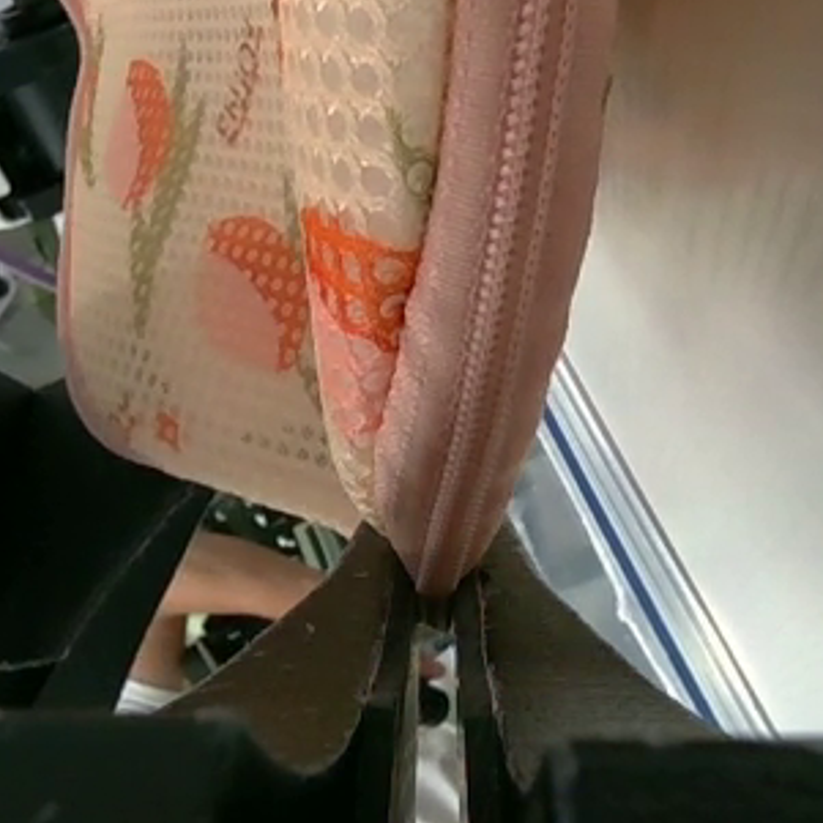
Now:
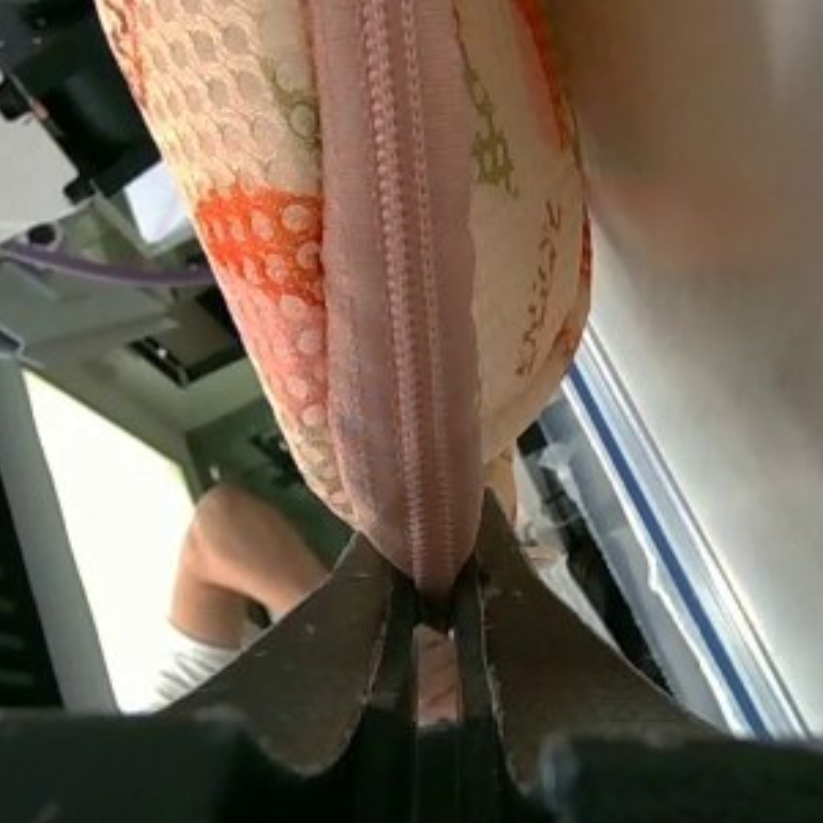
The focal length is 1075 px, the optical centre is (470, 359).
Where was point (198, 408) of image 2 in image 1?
hidden
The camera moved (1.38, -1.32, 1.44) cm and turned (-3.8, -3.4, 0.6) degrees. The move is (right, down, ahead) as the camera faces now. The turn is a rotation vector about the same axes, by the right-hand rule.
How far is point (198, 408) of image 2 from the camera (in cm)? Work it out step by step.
In image 1: hidden, so can't triangulate
Estimated depth ~ 511.5 cm
